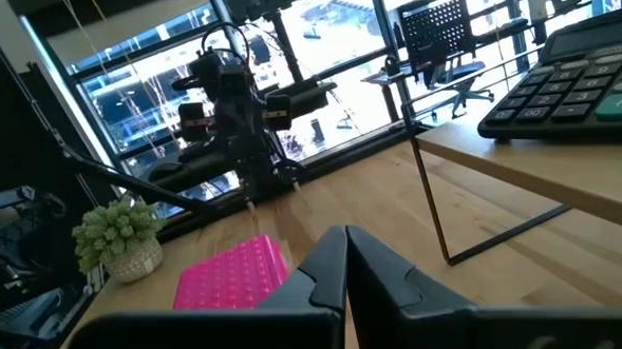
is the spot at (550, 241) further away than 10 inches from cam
Yes
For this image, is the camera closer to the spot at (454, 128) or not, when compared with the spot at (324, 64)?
Yes
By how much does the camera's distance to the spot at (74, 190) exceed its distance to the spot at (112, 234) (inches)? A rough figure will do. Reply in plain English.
The spot at (74, 190) sits deeper in the scene than the spot at (112, 234), by 4 inches.
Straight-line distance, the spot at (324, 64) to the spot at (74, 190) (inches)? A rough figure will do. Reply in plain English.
The segment joining the spot at (324, 64) and the spot at (74, 190) has a length of 118 inches.
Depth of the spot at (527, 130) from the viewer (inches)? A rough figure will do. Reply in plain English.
From the viewpoint of this photo, the spot at (527, 130) is 9 inches away.
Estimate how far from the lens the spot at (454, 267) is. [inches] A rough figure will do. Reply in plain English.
The camera depth at the spot at (454, 267) is 14 inches.
